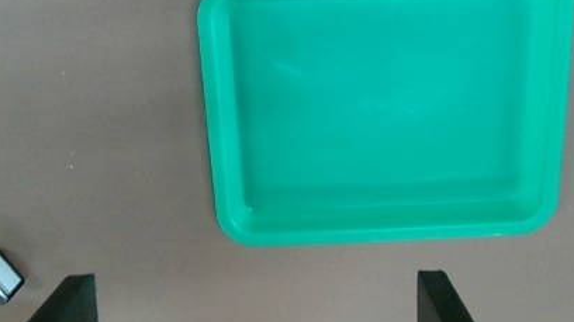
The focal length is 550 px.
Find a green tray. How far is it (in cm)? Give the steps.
Position in the image: (384, 106)
Endpoints: (208, 113), (566, 97)
Span in pixels = sqrt((566 - 208)^2 + (113 - 97)^2) = 358 px
True span ≈ 33.4 cm
Distance from the camera = focal length * true span / span in pixels = 550 * 33.4 / 358 = 51.3 cm
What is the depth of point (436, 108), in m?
0.531
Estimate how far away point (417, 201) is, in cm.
55.7
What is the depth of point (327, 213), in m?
0.555
